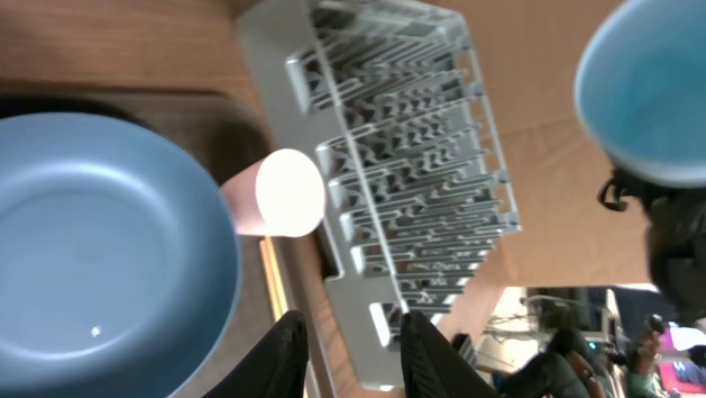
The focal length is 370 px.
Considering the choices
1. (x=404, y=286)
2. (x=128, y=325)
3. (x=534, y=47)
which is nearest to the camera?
(x=128, y=325)

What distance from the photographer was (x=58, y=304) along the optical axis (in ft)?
0.81

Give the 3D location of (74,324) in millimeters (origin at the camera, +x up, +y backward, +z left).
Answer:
(-87, -252, 194)

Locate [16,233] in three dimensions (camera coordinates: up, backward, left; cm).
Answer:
(-2.2, -23.8, 22.0)

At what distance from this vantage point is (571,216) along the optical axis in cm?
84.4

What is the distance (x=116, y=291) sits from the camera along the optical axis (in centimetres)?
27.4

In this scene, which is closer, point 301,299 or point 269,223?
point 269,223

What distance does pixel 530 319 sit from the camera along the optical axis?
3.23 meters

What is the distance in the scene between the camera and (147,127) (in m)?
0.32

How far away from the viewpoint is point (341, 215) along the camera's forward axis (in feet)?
1.32

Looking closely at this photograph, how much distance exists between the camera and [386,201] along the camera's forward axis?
548 mm

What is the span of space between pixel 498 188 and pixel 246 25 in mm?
593

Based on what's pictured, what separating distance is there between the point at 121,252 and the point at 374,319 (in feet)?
0.88

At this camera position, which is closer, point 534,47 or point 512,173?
point 534,47

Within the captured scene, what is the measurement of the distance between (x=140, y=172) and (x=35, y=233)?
7.7 centimetres

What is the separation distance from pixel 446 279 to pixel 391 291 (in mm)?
280

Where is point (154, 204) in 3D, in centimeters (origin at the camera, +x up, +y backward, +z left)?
(-0.4, -29.9, 16.3)

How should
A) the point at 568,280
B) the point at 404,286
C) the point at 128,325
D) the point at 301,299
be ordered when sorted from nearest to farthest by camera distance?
the point at 128,325 < the point at 301,299 < the point at 404,286 < the point at 568,280

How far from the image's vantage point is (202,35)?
376 millimetres

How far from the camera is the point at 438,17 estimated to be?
0.65m

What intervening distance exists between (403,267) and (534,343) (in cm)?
288.1

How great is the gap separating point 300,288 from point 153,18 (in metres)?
0.30
